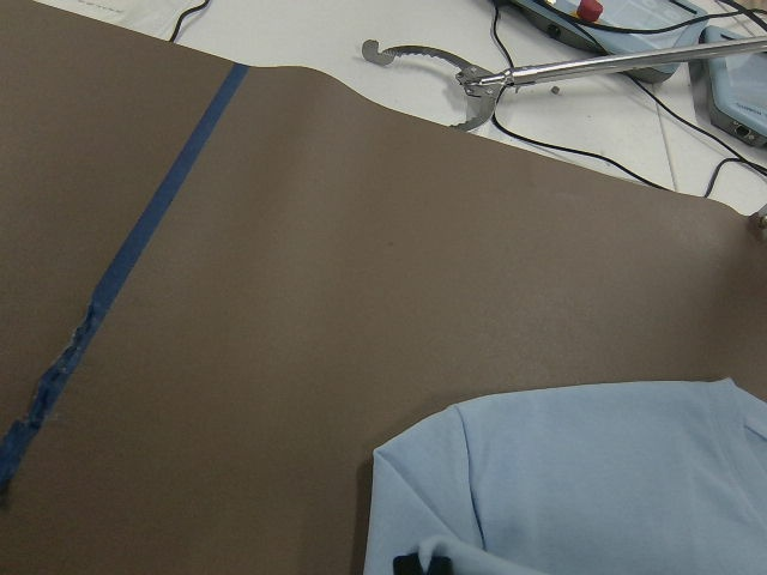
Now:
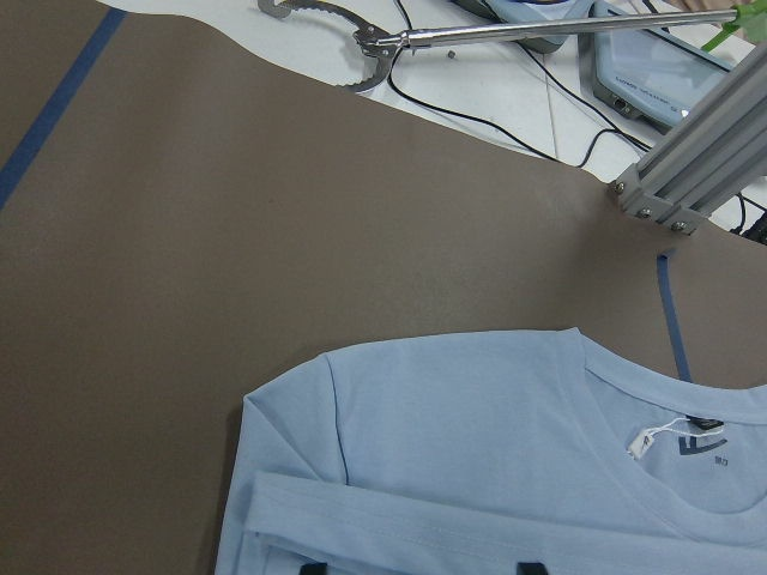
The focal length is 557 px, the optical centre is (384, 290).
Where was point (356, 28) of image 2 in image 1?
[458, 69]
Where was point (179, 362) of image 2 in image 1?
[306, 411]
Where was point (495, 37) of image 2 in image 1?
[602, 70]
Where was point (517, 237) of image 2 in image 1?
[652, 277]
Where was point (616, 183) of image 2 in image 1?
[759, 216]
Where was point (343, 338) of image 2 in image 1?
[471, 388]
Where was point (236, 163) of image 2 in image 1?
[356, 206]
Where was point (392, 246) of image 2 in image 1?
[517, 288]
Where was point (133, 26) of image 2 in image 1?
[255, 80]
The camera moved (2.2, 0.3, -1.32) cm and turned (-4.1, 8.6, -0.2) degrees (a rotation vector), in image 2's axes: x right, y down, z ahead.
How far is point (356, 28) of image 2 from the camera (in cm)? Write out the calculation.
Match in image 1: (458, 69)
Lens distortion: small
Without the rotation = (458, 69) rotated by (4.1, -8.6, 0.2) degrees = (376, 24)
Disparity in x = 376 - 356 = 20 px
Pixels from centre = 376 - 384 = -8 px
Depth = (focal length * move right - pixels from centre * move ahead) / disparity = (557 * 2.2 - (-8) * (-1.32)) / 20 = (1225.4 - 10.56) / 20 = 1214.84 / 20 = 60.7 cm
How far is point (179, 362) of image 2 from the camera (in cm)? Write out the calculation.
Match in image 1: (306, 411)
Lens distortion: small
Without the rotation = (306, 411) rotated by (4.1, -8.6, 0.2) degrees = (219, 373)
Disparity in x = 219 - 179 = 40 px
Pixels from centre = 219 - 384 = -165 px
Depth = (focal length * move right - pixels from centre * move ahead) / disparity = (557 * 2.2 - (-165) * (-1.32)) / 40 = (1225.4 - 217.8) / 40 = 1007.6 / 40 = 25.2 cm
